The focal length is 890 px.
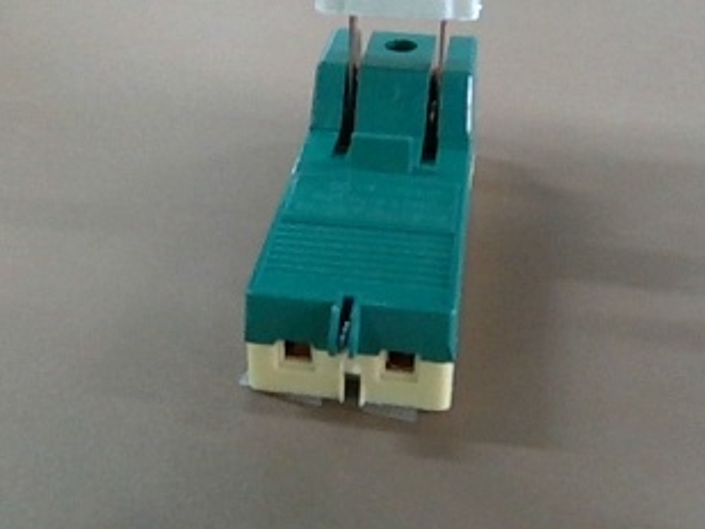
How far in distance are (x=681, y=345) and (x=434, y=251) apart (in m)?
0.07

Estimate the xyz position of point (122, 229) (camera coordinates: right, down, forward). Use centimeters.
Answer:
(-6.5, -1.0, 25.0)

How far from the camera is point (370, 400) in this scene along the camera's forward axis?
189 mm

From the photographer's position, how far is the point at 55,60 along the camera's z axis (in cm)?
35.2

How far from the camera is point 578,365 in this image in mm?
202

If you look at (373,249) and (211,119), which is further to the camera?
(211,119)

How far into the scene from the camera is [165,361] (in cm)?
20.3

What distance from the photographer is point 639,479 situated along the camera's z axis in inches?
6.88

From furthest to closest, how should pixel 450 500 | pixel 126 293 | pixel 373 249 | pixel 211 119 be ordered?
pixel 211 119, pixel 126 293, pixel 373 249, pixel 450 500

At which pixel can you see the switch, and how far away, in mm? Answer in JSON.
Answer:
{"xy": [368, 240], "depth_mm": 196}

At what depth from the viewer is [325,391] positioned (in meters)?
0.19

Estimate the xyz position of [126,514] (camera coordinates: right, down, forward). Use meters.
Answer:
(-0.043, 0.047, 0.167)

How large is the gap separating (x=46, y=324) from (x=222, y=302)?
43mm

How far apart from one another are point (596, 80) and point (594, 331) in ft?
0.51

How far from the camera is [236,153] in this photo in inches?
11.29

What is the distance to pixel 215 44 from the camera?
14.46 inches

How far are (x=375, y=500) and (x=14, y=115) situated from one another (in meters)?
0.21

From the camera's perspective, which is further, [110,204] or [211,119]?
[211,119]
